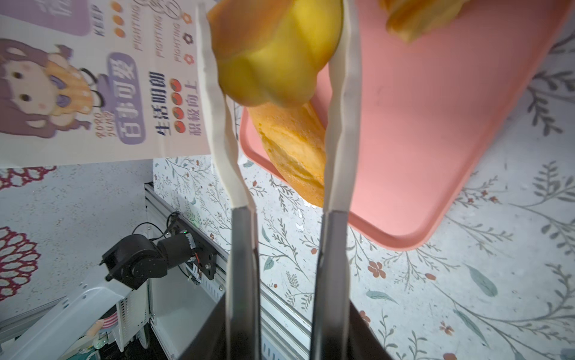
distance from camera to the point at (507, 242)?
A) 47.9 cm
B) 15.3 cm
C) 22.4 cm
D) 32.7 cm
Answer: B) 15.3 cm
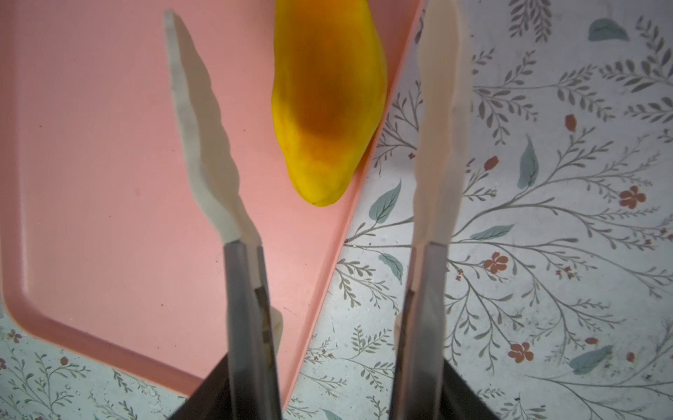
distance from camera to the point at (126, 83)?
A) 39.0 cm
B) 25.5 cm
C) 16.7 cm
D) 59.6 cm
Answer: C) 16.7 cm
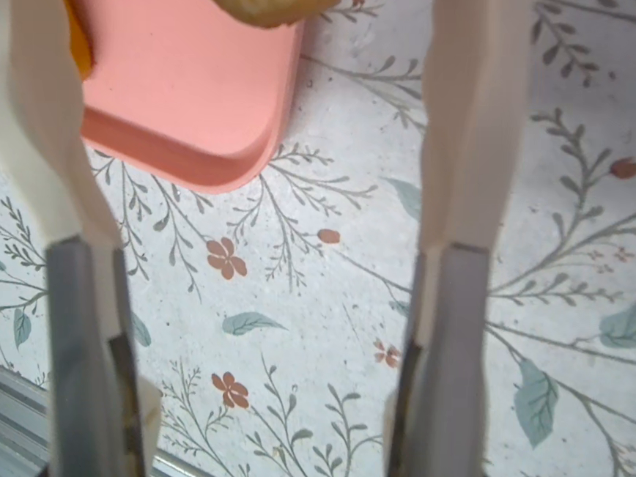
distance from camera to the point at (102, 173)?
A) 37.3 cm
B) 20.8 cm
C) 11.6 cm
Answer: B) 20.8 cm
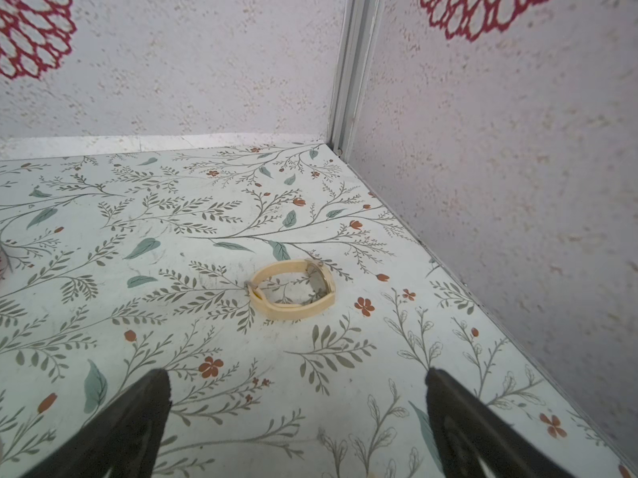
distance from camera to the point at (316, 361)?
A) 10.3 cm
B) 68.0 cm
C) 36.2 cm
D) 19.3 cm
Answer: D) 19.3 cm
